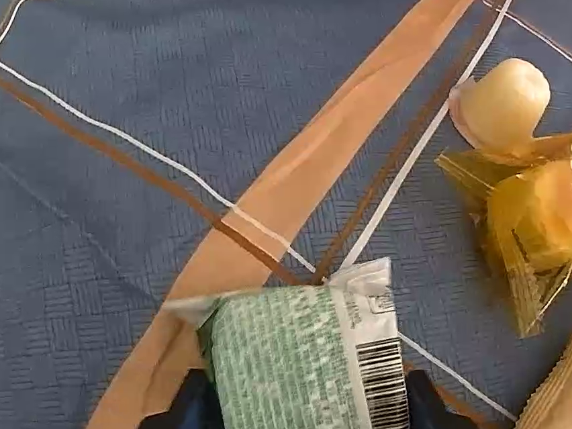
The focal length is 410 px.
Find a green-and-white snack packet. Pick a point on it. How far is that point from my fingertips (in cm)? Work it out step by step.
Where the fingertips would meet: pixel (302, 381), depth ≈ 13.1 cm
Green-and-white snack packet: pixel (306, 397), depth ≈ 10.3 cm
Forward = object depth − fingertip depth = 10.3 − 13.1 = -2.8 cm
Right of the fingertips ≈ 0.1 cm
Down from the fingertips ≈ -0.3 cm
Total distance = √(forward² + right² + down²) = √((-2.8)² + 0.1² + (-0.3)²) = 2.8 cm
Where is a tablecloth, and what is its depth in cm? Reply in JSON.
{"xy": [37, 215], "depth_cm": 13.1}
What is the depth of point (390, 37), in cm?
18.2
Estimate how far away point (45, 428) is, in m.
0.111
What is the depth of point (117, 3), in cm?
17.3
